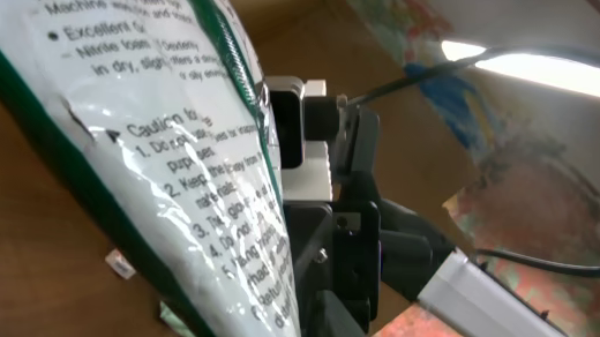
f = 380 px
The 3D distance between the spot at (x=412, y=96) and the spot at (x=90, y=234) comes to 0.839 metres.
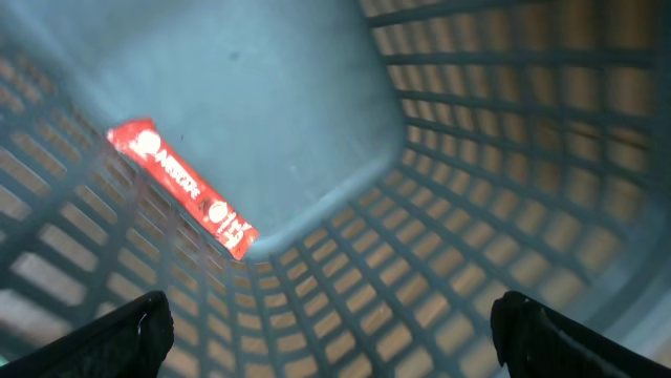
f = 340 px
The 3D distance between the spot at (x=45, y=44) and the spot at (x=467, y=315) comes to 0.338 metres.
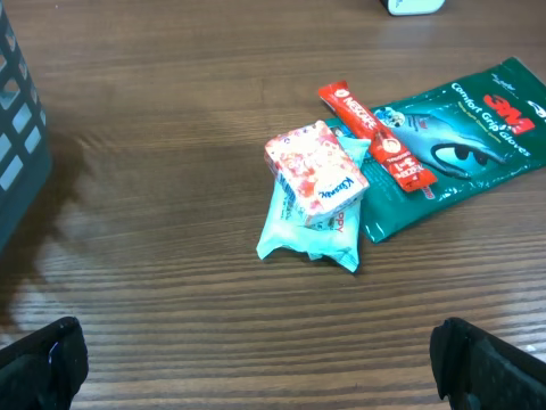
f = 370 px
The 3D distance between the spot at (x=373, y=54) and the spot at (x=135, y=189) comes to 0.337 metres.
